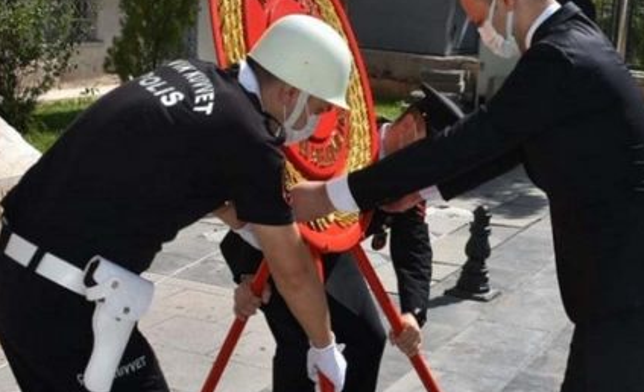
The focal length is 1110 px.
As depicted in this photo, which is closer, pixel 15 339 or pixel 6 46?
pixel 15 339

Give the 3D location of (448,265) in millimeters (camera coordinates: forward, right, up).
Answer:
(7722, 876, -476)

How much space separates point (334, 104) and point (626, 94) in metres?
0.86

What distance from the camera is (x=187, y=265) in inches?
291

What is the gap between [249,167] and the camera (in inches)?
112

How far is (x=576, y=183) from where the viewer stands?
3.23m

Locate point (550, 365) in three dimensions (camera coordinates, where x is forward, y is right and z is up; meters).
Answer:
(5.83, 1.19, -0.88)

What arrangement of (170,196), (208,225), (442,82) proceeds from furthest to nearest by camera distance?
1. (442,82)
2. (208,225)
3. (170,196)

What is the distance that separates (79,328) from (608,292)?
4.87ft

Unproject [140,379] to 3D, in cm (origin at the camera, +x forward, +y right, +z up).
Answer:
(296, -48, -48)

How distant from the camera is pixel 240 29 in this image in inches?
136

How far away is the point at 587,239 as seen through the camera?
128 inches

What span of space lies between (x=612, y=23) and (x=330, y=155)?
1197 cm

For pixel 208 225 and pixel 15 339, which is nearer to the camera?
pixel 15 339

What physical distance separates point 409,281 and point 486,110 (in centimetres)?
127

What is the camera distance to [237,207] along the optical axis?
9.45ft

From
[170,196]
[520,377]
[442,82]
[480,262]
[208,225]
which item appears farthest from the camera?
[442,82]

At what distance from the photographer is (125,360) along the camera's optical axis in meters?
2.94

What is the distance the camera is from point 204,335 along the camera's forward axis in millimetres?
6014

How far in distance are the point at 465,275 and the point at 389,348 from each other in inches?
45.3

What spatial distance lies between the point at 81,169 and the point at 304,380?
5.49ft

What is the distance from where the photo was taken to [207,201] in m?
2.93

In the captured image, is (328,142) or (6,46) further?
(6,46)
